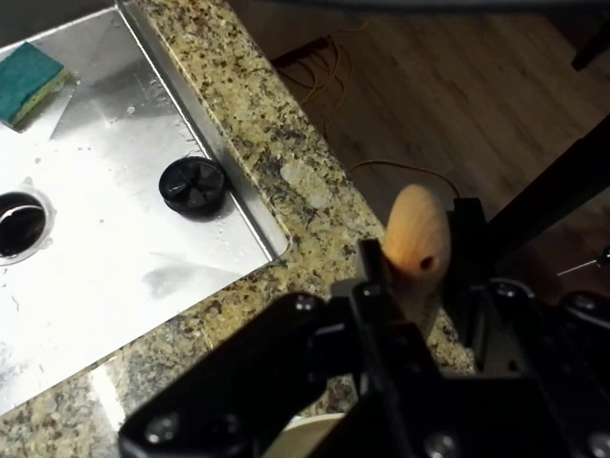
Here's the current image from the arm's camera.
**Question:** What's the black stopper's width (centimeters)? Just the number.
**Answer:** 8.9

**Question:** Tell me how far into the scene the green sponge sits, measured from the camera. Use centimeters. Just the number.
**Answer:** 64.4

